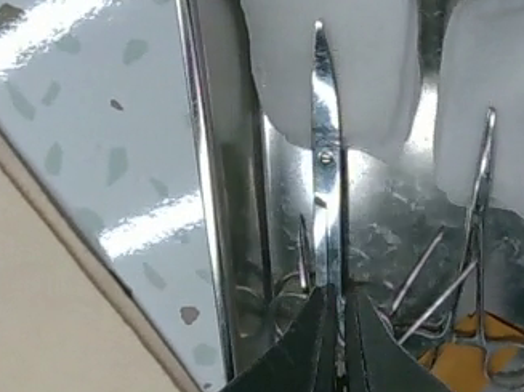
### At what distance from the camera does the thin silver instrument at pixel (x=323, y=122) appear? Reply in plain English.
That's 20.5 cm.

### Estimate depth: the tray at pixel (x=194, y=74). Reply in plain English.
Roughly 17.5 cm from the viewpoint.

### Between the spot at (x=502, y=177) and the thin silver instrument at pixel (x=323, y=122), what's the distance? Reply in plain English.
6.2 cm

### Camera-to-spot at (x=270, y=167) range? Reply in plain English.
That's 23.2 cm.

### If you measured straight from the spot at (x=473, y=383) to the tray at pixel (x=194, y=74) with a ruler, what would you get? Reply in plain English.
Straight line: 17.7 cm.

### Is the spot at (x=502, y=177) nearer the camera than the spot at (x=3, y=18) is? (yes/no)
Yes.

### How long would a straight line from the spot at (x=446, y=282) to the spot at (x=363, y=340) be? Reply in plain English.
approx 14.4 cm

